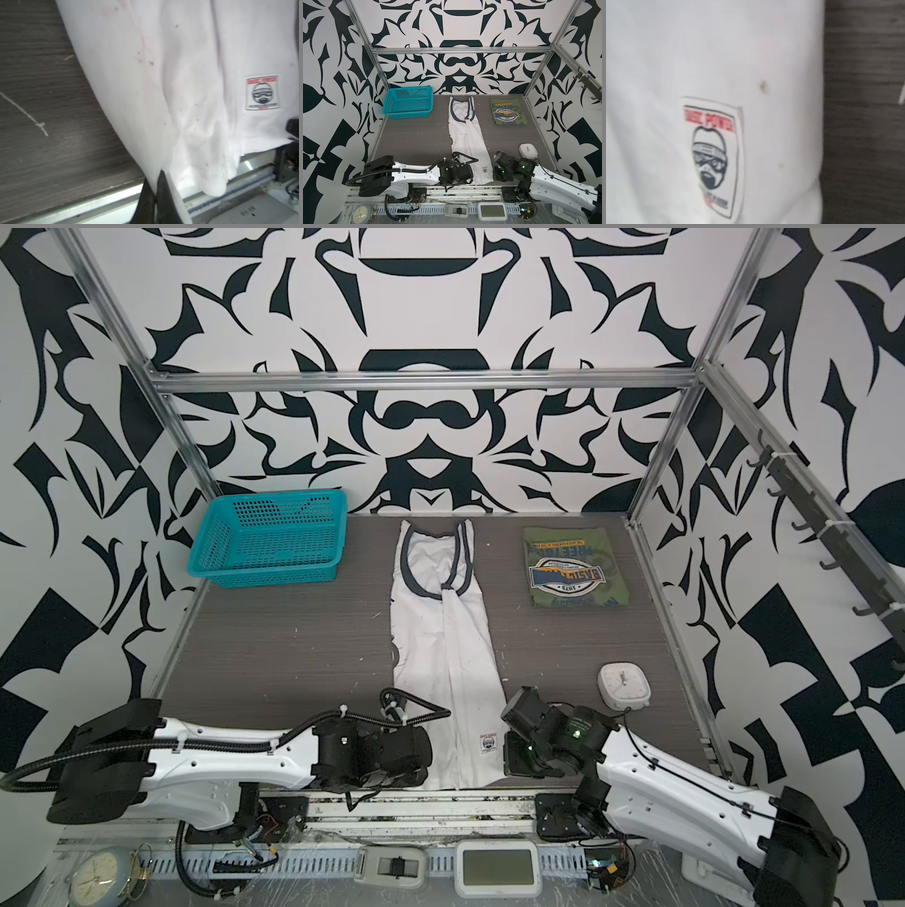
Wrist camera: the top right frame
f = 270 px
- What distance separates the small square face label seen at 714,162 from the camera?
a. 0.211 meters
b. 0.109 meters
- b
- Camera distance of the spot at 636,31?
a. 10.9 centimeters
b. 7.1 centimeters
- a
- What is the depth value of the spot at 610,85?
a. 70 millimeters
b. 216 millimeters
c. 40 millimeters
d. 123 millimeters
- d
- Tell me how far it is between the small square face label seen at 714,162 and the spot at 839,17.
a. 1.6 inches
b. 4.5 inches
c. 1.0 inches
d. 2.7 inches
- d
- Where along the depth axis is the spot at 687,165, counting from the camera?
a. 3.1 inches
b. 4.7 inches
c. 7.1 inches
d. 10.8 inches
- b
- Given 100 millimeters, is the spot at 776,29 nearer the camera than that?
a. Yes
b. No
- a
